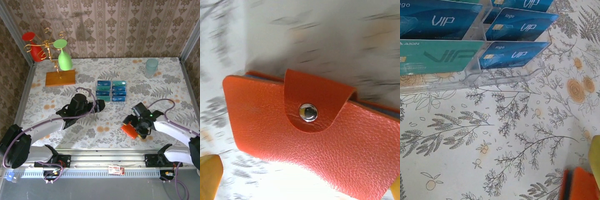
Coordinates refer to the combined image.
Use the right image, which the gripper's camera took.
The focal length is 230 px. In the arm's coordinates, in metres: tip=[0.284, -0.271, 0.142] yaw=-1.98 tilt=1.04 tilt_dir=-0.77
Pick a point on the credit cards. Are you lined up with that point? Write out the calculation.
Credit cards: at (430, 20)
Going straight down, the gripper lands at: (401, 167)
Error right in the image ≈ -0.005 m (measured in the arm's xy plane; from this camera angle, the point appears right of the landing spot)
Error up in the image ≈ 0.113 m
Image right, in the arm's axes = (cos(yaw), sin(yaw)) = (cos(-1.98), sin(-1.98)) = (-0.398, -0.917)
Image up, in the arm's axes = (-sin(yaw), cos(yaw)) = (0.917, -0.398)
Move = error right · image right + error up · image up = -0.005 · (-0.398, -0.917) + 0.113 · (0.917, -0.398) = (0.106, -0.040) m
New position = tip + move = (0.284, -0.271) + (0.106, -0.040) = (0.390, -0.311) m
Length of the move = √(0.106² + (-0.040)²) = 0.113 m
Lined up (within 0.02 m)? 0.113 ≥ 0.02, so no
